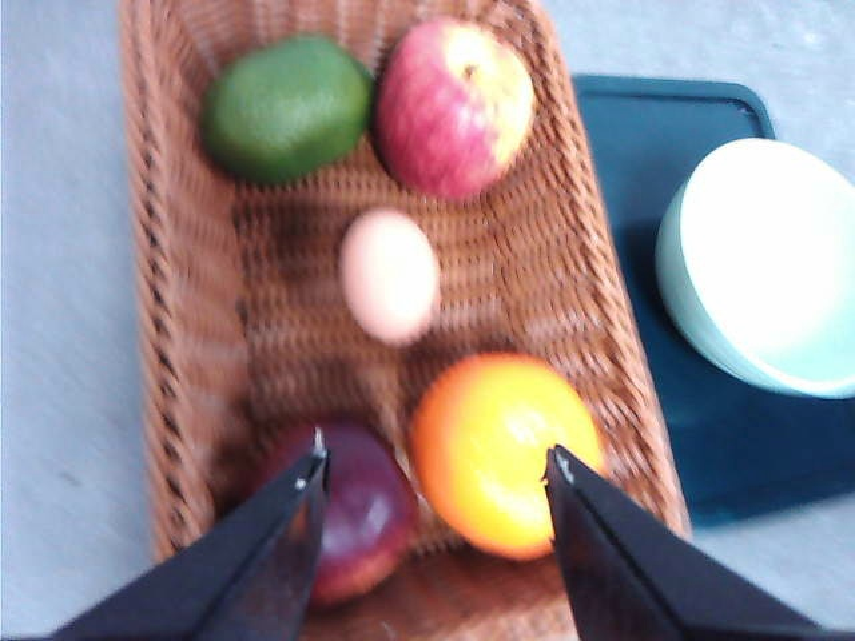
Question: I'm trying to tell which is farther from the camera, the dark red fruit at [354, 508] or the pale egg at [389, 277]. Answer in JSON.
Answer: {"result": "pale egg"}

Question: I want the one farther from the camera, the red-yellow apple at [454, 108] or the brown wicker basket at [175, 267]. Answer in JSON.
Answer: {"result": "red-yellow apple"}

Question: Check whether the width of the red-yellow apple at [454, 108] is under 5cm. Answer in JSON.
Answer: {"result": false}

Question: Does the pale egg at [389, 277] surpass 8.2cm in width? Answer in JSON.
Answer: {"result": false}

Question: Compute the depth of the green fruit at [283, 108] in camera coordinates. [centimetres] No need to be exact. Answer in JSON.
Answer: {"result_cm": 25}

